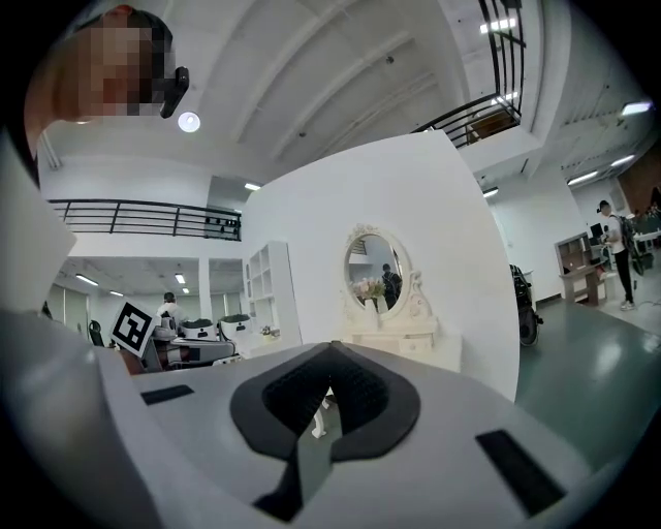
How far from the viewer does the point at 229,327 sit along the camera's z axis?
2.221 m

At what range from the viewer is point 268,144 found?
398.5cm

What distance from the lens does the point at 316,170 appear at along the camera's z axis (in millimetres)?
1568

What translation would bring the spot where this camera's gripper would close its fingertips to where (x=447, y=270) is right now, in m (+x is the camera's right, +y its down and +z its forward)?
(0.662, -0.024, 0.658)

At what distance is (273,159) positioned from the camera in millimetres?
4540

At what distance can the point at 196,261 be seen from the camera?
2.844 m

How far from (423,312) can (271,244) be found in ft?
5.405

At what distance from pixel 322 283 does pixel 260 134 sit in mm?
5054

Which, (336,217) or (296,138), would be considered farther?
(296,138)

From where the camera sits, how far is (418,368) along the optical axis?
0.070 metres

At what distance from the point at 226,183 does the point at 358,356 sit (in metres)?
5.763

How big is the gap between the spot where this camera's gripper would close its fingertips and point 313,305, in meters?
1.491

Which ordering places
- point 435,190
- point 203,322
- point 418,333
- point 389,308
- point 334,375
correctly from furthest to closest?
point 203,322
point 389,308
point 435,190
point 418,333
point 334,375

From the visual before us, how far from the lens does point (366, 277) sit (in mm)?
1169

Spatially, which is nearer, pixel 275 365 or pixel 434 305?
pixel 275 365

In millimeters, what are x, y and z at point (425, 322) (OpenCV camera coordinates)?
(543, 338, 802)

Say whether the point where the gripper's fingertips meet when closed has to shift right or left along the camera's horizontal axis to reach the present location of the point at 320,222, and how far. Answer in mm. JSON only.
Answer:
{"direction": "left", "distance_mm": 101}

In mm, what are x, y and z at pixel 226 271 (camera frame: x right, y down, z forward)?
(-2895, 172, 3836)

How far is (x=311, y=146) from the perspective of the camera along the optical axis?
4.256 meters

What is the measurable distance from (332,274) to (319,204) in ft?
2.357

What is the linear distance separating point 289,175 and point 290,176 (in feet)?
0.150

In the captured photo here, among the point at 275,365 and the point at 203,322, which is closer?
the point at 275,365

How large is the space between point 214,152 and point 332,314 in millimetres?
5542

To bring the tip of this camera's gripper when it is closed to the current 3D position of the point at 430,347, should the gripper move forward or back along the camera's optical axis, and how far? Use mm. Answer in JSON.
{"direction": "forward", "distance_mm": 516}

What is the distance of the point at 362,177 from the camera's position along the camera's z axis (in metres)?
1.168

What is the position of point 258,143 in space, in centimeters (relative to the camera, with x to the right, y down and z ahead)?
(-227.0, -379.2, 387.0)

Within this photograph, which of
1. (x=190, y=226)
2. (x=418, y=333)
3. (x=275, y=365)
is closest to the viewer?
(x=275, y=365)
